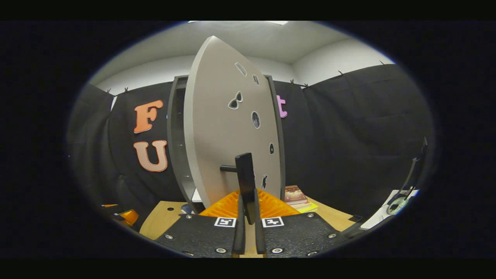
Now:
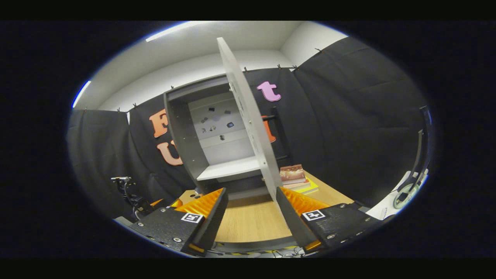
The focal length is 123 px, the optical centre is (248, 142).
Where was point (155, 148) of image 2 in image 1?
[131, 146]
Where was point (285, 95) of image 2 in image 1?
[291, 113]
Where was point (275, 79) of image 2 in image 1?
[285, 94]
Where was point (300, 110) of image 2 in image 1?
[302, 130]
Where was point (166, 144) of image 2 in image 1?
[145, 144]
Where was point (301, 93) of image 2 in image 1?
[305, 113]
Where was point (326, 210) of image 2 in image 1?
on the gripper
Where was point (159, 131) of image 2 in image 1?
[141, 126]
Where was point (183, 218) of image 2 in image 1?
on the gripper
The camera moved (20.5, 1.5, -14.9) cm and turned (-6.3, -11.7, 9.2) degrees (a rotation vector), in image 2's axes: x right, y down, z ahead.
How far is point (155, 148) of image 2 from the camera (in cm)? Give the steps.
In image 1: (131, 146)
Lens distortion: too large to triangulate
Depth ≈ 105.6 cm
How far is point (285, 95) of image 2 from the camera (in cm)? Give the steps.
In image 1: (291, 113)
Lens distortion: too large to triangulate
Depth ≈ 117.4 cm
